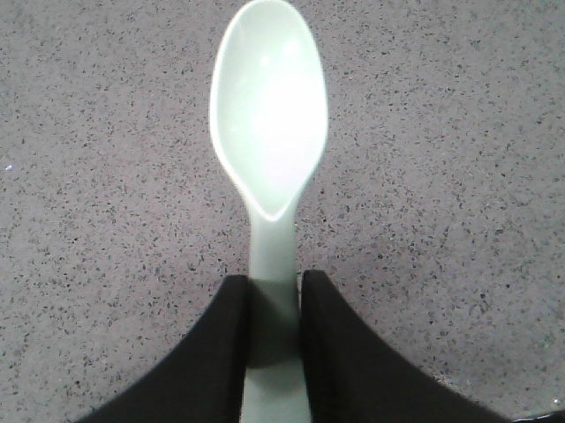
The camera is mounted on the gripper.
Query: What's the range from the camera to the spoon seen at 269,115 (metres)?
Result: 0.120 metres
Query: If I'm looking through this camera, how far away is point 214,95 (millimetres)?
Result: 119 millimetres
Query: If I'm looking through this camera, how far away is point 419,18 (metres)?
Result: 0.334 metres
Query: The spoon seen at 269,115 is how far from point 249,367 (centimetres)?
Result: 6.5 centimetres
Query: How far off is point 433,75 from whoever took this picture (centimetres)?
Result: 31.4 centimetres
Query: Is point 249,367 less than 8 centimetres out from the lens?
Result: no
